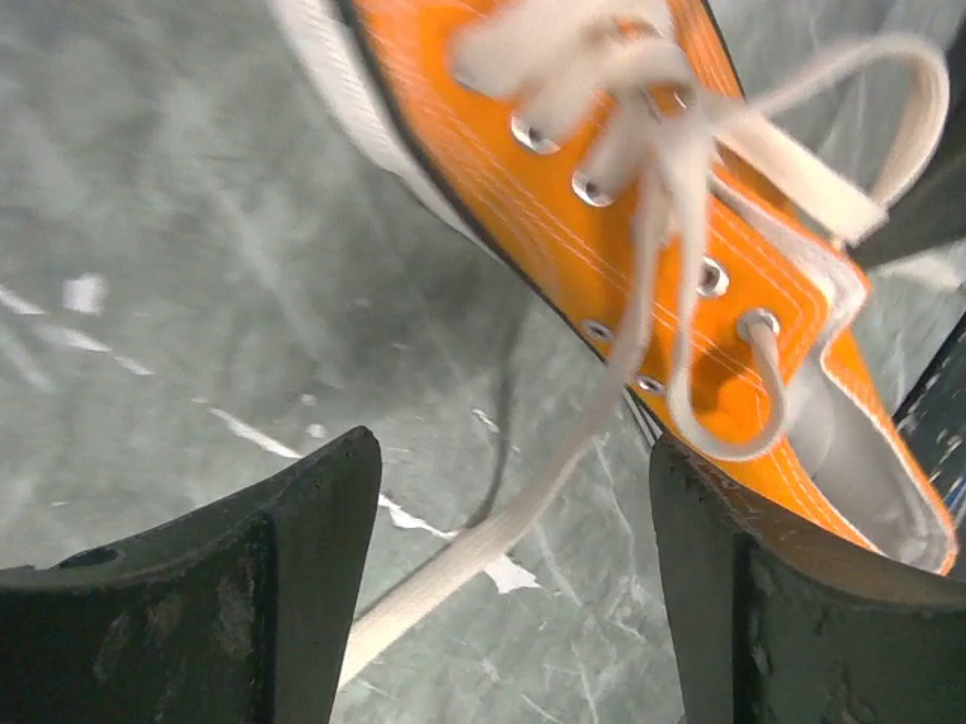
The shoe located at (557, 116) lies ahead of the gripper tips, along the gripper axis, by 0.04 meters.
